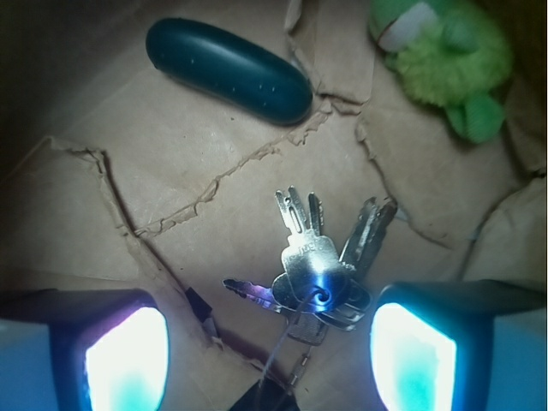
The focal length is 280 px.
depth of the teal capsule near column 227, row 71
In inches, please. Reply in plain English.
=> From the viewpoint of this photo, the teal capsule near column 227, row 71 is 4.2 in away.
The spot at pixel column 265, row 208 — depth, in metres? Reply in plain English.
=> From the viewpoint of this photo, the spot at pixel column 265, row 208 is 0.126 m away.
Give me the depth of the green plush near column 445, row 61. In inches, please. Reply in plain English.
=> Relative to the camera, the green plush near column 445, row 61 sits at a depth of 3.9 in.
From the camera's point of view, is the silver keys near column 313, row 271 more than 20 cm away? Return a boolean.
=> False
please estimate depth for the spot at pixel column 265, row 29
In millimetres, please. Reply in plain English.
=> In this image, the depth of the spot at pixel column 265, row 29 is roughly 125 mm.
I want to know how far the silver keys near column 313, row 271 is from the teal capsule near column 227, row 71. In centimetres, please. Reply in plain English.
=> The silver keys near column 313, row 271 and the teal capsule near column 227, row 71 are 8.7 cm apart.
